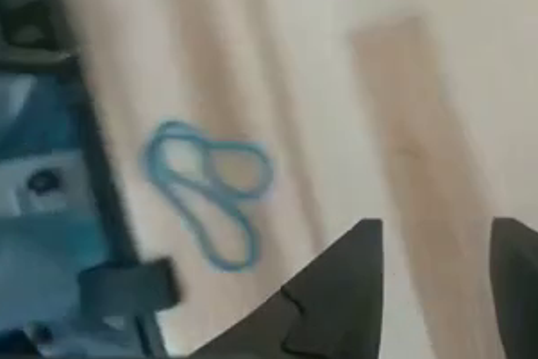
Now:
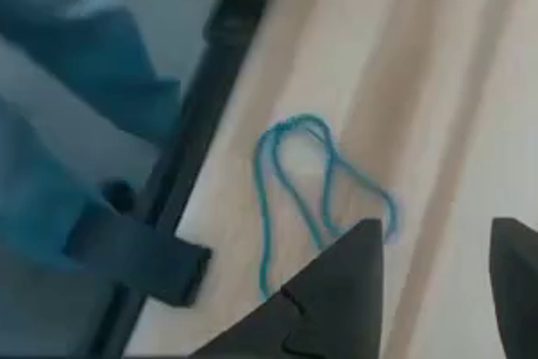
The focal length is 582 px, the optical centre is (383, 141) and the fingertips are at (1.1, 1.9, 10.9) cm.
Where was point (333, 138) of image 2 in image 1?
[190, 128]
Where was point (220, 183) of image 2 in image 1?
[144, 209]
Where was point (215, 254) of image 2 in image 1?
[172, 259]
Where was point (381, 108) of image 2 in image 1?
[208, 83]
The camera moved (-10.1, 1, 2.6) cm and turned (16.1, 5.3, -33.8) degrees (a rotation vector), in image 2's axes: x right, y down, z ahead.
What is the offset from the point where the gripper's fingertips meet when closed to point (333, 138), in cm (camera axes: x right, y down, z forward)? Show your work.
Match in image 1: (190, 128)
Lens distortion: small
With the camera's turn undone = (190, 128) rotated by (-16.1, -5.3, 33.8) degrees = (124, 160)
Shift in x = 124 - 333 = -209 px
Pixels from centre = 124 - 383 = -259 px
Depth = (focal length * move right - pixels from centre * move ahead) / shift = (582 * (-10.1) - (-259) * 2.6) / (-209) = (-5878.2 - (-673.4)) / (-209) = -5204.8 / (-209) = 24.9 cm
Right of the camera = (x - centre x) * depth / focal length = (333 - 383) * 24.9 / 582 = -2.1 cm
Down from the camera = (y - centre y) * depth / focal length = (138 - 141) * 24.9 / 582 = -0.1 cm
From the fingertips = (right, down, depth) - fingertips = (-2.1, -0.1, 24.9) - (1.1, 1.9, 10.9) = (-3.2, -2.0, 14.0) cm
Between the fingers? no
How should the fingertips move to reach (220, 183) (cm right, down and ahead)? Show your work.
Match in image 1: (144, 209)
Lens distortion: small
With the camera's turn undone = (144, 209) rotated by (-16.1, -5.3, 33.8) degrees = (24, 202)
Shift in x = 24 - 220 = -196 px
Pixels from centre = 24 - 383 = -359 px
Depth = (focal length * move right - pixels from centre * move ahead) / shift = (582 * (-10.1) - (-359) * 2.6) / (-196) = (-5878.2 - (-933.4)) / (-196) = -4944.8 / (-196) = 25.2 cm
Right of the camera = (x - centre x) * depth / focal length = (220 - 383) * 25.2 / 582 = -7.1 cm
Down from the camera = (y - centre y) * depth / focal length = (183 - 141) * 25.2 / 582 = 1.8 cm
From the fingertips = (right, down, depth) - fingertips = (-7.1, 1.8, 25.2) - (1.1, 1.9, 10.9) = (-8.2, -0.1, 14.3) cm
Between the fingers? no
